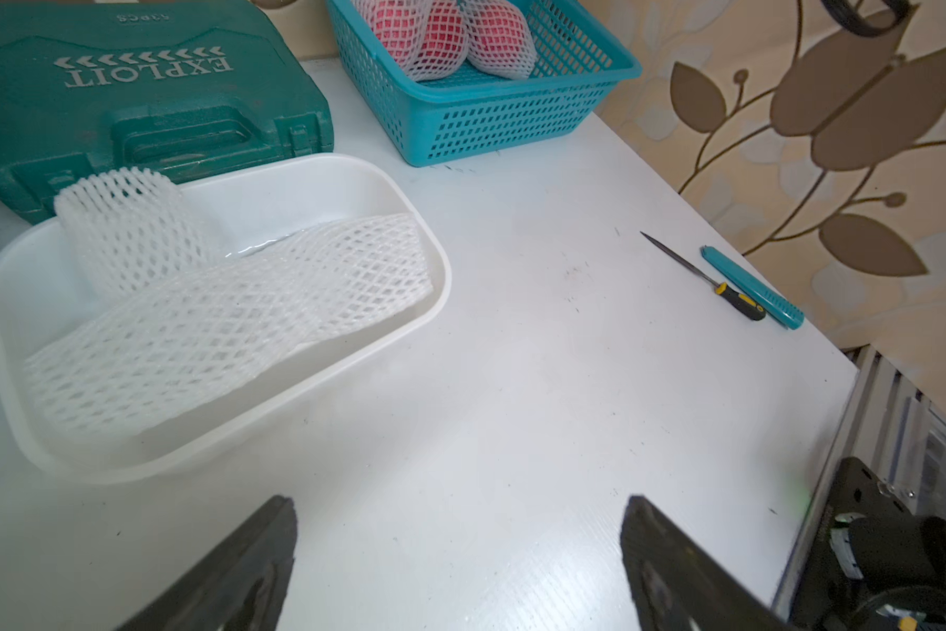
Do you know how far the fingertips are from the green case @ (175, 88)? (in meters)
Something like 0.379 m.
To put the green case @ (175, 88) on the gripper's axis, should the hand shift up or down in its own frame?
Move up.
